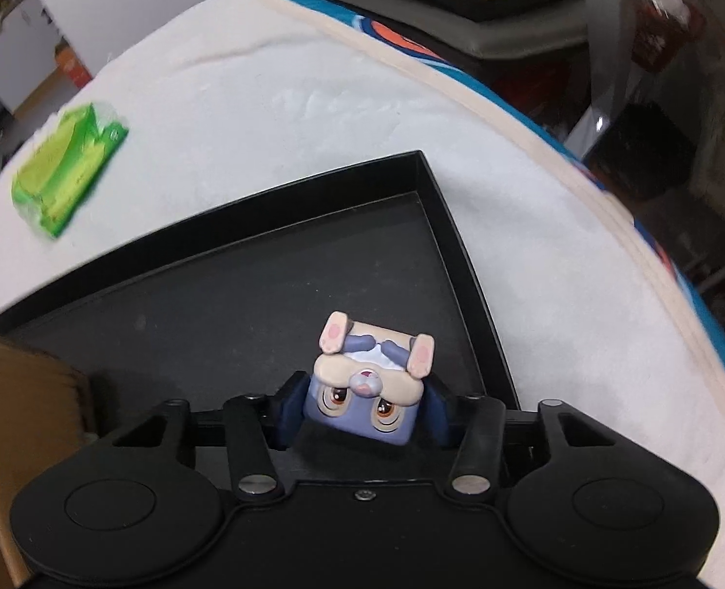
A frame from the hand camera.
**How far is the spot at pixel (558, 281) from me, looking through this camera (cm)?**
Estimated at 17.1 centimetres.

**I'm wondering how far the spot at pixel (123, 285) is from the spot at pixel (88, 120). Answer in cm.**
22.7 centimetres

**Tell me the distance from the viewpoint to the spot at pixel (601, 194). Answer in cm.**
The spot at pixel (601, 194) sits about 18.2 centimetres away.

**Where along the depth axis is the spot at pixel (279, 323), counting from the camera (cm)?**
18.6 centimetres.

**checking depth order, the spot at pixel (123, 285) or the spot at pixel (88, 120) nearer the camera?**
Closer: the spot at pixel (123, 285)

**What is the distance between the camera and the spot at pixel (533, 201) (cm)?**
Close to 18.6 centimetres.

